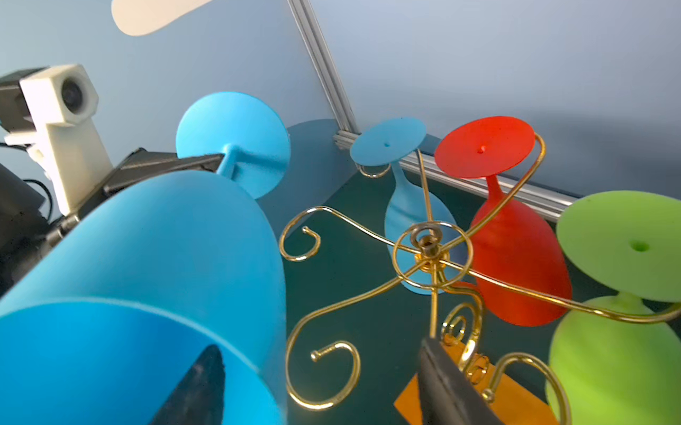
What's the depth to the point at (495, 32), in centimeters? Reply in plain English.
Looks like 51 centimetres.

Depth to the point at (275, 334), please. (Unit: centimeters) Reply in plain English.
The depth is 10 centimetres.

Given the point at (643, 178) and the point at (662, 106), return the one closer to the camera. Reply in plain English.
The point at (662, 106) is nearer.

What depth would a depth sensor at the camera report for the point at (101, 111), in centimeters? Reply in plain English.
It's roughly 62 centimetres from the lens.

